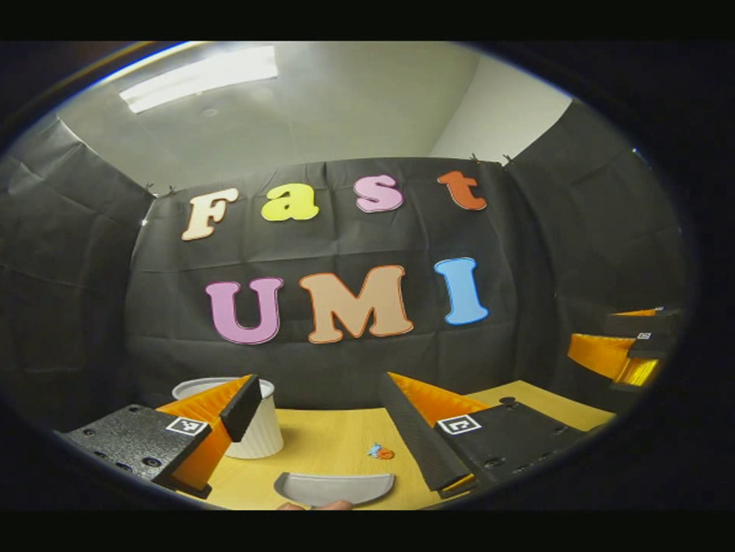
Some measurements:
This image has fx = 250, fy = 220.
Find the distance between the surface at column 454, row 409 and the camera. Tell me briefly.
Depth: 3.7 inches.
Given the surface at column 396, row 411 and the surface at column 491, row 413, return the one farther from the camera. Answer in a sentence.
The more distant is the surface at column 396, row 411.
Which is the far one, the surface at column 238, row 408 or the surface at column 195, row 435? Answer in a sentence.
The surface at column 238, row 408 lies farther out.
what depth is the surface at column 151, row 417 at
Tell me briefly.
About 1.9 inches.
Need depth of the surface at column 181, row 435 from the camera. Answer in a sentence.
The camera is 1.8 inches from the surface at column 181, row 435.
